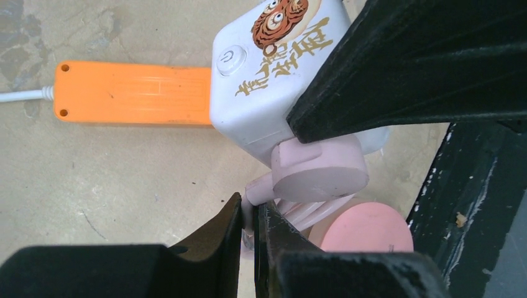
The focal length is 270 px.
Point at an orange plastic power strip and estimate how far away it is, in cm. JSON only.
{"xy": [107, 92], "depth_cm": 21.5}
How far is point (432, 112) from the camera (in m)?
0.076
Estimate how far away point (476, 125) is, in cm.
30.3
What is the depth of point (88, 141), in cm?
23.9
